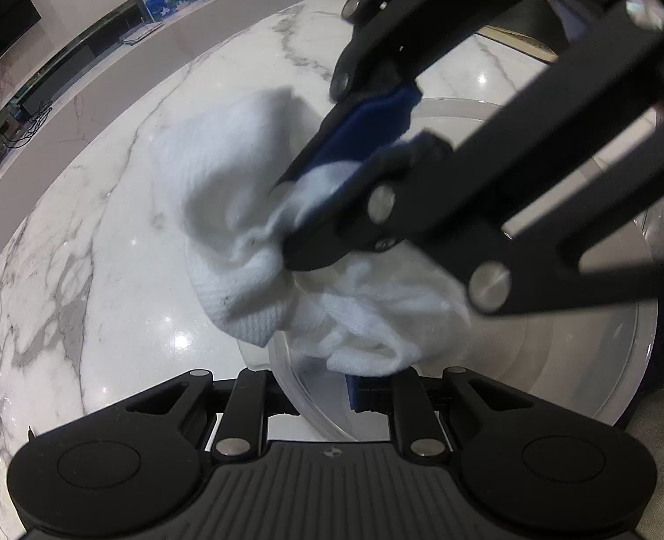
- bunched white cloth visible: True
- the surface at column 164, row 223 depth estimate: 8.3 in
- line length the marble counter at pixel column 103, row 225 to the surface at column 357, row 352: 9.9 in
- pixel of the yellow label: Not in frame
